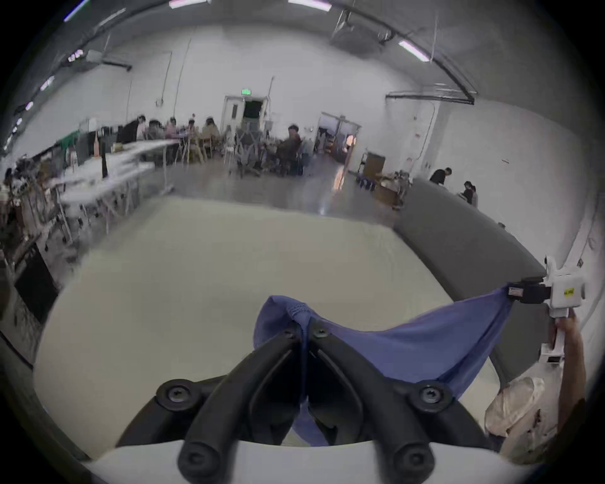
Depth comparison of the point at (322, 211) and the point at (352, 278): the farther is the point at (322, 211).
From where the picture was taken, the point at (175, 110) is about 4.28m away.
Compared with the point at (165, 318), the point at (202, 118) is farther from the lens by 4.35m.
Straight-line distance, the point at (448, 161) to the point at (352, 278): 8.09m.
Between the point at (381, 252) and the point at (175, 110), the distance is 7.83m.
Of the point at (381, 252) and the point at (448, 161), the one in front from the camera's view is the point at (381, 252).
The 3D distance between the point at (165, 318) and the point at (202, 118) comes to 7.18m.
